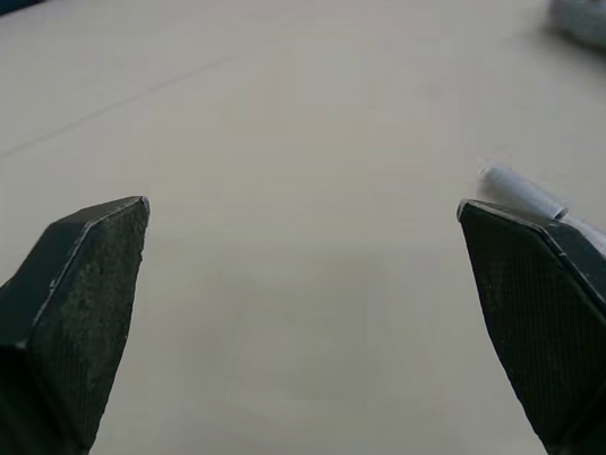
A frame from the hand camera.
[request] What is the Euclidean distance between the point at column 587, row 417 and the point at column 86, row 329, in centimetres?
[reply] Looks like 7.4 centimetres.
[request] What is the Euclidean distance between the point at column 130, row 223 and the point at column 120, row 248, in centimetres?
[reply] Looks like 0.9 centimetres.
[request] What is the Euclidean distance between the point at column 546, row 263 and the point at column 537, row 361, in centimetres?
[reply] Looks like 1.6 centimetres.
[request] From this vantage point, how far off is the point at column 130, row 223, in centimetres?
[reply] The depth is 8.8 centimetres.
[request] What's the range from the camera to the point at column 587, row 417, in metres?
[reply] Maybe 0.062 metres.
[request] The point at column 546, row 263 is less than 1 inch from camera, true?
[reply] no
